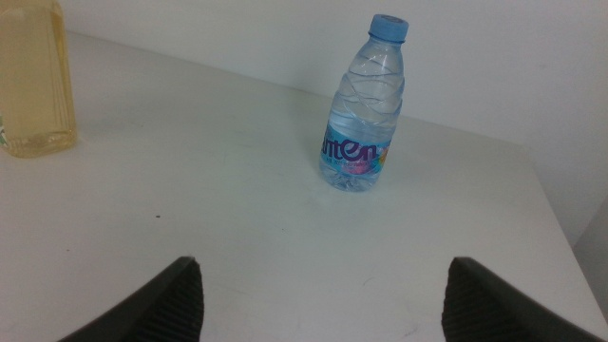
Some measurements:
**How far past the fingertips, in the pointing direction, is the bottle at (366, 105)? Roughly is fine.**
11 in

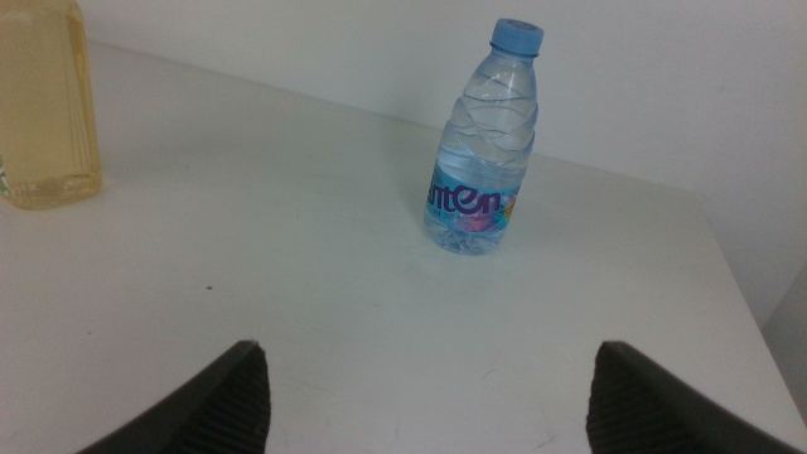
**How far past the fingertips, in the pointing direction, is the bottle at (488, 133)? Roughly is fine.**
11 in

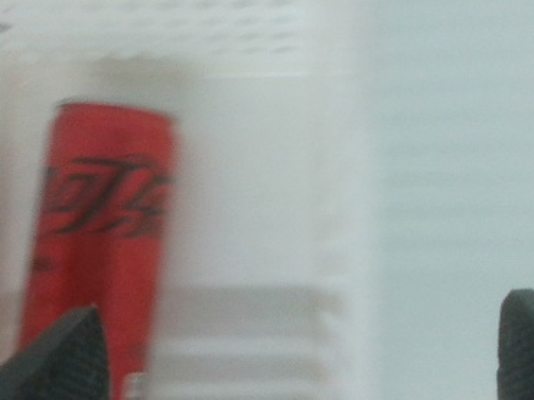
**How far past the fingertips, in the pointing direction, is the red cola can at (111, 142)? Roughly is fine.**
6 in

